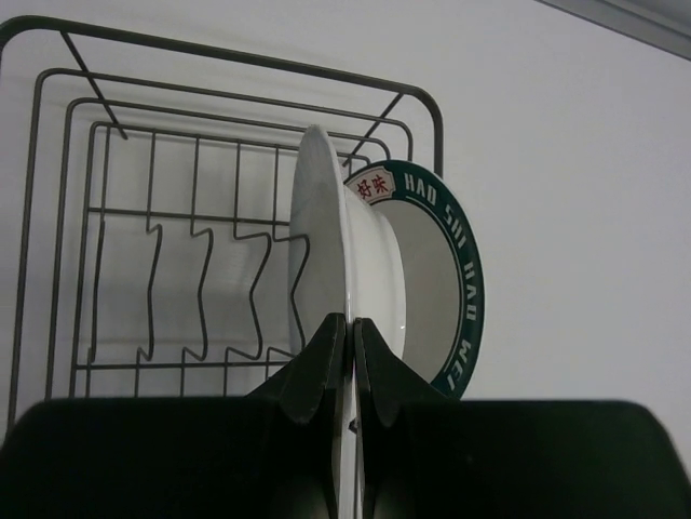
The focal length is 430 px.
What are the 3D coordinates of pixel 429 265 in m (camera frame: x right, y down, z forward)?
(0.044, 0.000, 0.250)

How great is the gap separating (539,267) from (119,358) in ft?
1.27

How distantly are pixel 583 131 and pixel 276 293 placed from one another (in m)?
0.37

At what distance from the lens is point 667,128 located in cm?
49.7

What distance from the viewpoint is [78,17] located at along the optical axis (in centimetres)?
31.5

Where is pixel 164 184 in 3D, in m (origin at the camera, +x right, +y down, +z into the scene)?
(-0.146, -0.062, 0.327)

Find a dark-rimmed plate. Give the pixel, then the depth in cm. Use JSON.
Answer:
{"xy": [432, 281], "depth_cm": 24.7}

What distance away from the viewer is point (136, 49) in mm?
326

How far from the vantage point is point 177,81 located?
33.3cm

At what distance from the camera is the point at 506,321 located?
41.5 centimetres

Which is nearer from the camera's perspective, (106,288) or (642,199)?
(106,288)

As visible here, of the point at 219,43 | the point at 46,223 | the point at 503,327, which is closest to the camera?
the point at 46,223

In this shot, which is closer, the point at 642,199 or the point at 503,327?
the point at 503,327

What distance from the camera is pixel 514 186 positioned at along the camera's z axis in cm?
42.6

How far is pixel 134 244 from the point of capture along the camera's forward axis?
0.32 m

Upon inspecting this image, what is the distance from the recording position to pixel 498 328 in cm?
41.2

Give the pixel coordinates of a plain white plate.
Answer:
[325, 249]

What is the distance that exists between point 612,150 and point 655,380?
0.26m

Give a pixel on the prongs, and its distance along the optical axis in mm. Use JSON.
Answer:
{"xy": [201, 293], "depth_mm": 331}

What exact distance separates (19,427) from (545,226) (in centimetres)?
46.4
